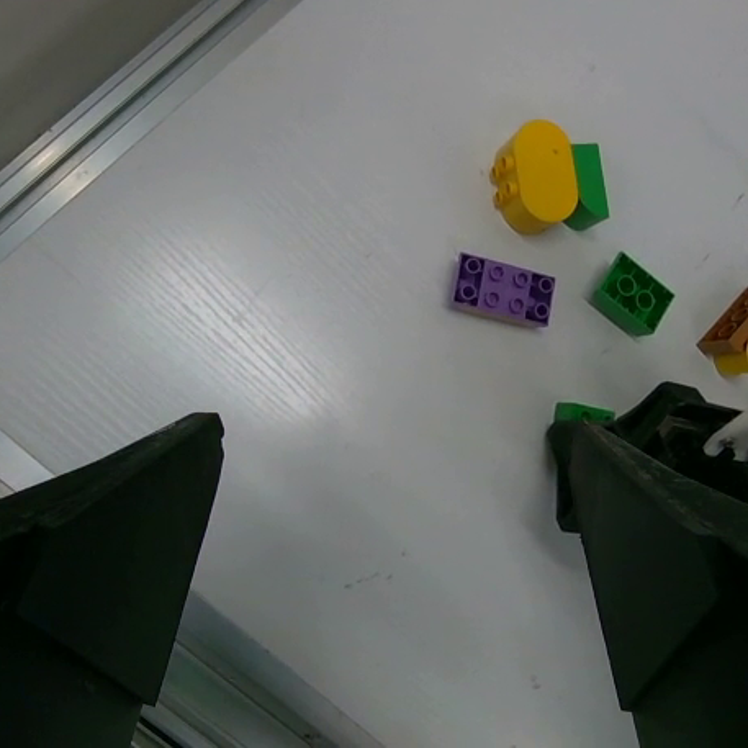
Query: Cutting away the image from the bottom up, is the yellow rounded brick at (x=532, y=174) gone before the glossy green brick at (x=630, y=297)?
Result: no
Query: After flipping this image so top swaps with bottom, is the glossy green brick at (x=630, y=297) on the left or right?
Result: right
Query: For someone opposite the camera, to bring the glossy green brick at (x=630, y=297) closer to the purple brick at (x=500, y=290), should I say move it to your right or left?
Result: right
